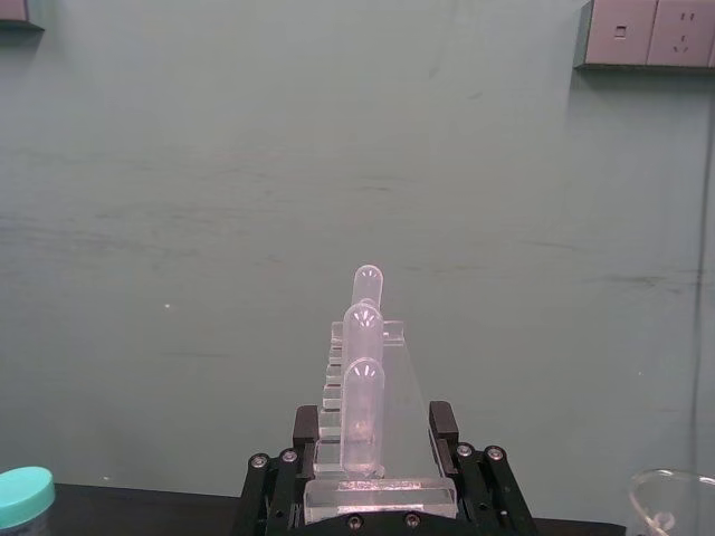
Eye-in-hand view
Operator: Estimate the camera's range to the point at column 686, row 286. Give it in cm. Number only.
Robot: 70
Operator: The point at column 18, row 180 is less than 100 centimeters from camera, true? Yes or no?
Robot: Yes.
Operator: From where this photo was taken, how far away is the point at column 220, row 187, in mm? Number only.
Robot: 700
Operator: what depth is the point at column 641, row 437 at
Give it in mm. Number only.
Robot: 775
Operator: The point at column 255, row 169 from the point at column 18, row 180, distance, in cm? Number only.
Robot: 39
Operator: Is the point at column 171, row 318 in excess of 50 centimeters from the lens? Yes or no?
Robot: Yes.
